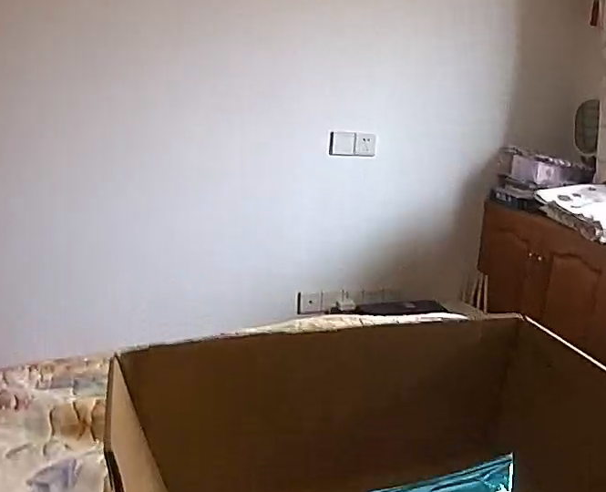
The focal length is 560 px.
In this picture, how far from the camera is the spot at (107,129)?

1.807 m, roughly.

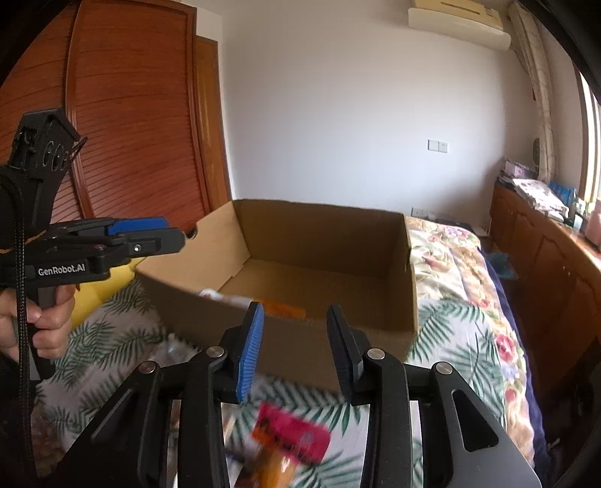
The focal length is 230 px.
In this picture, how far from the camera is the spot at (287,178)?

2.093 m, roughly.

